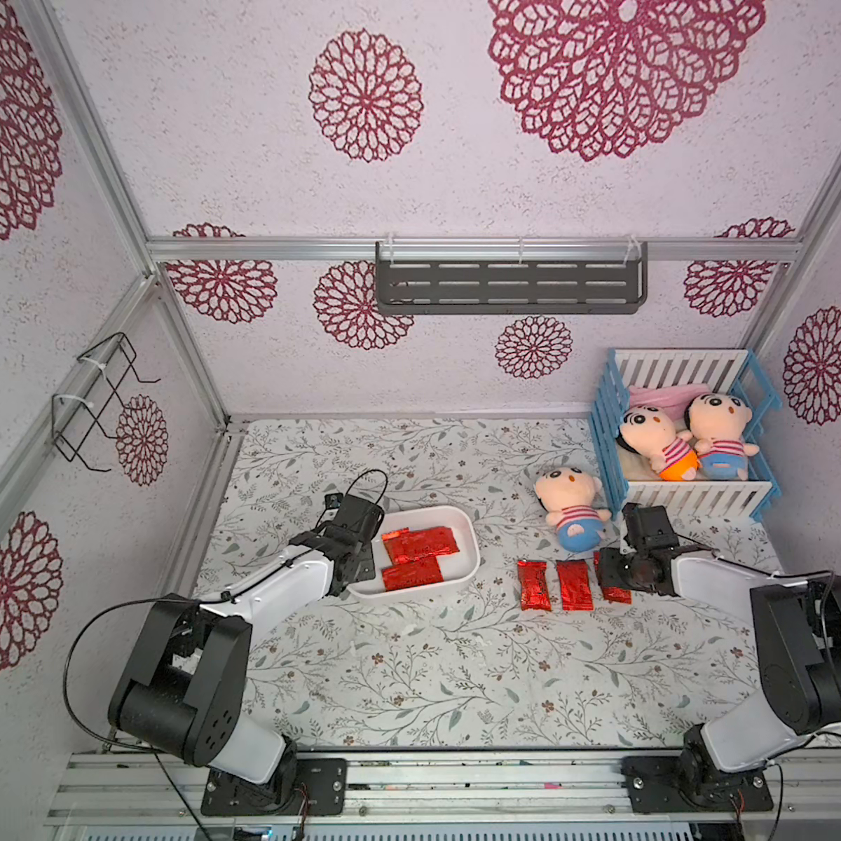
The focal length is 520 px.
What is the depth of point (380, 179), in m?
0.874
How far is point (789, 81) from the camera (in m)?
0.776
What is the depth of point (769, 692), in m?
0.505
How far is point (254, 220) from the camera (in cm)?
92.4
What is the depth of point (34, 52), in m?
0.711
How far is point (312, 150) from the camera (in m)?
0.840
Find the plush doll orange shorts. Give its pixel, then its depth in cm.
(651, 433), 103.0 cm
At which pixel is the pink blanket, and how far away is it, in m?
(673, 401), 1.117 m
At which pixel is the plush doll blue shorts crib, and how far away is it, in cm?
(718, 422), 102.0 cm
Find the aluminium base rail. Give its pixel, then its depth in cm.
(102, 788), 76.5 cm
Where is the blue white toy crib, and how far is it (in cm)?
(678, 432), 105.3 cm
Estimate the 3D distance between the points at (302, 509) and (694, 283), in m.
0.911
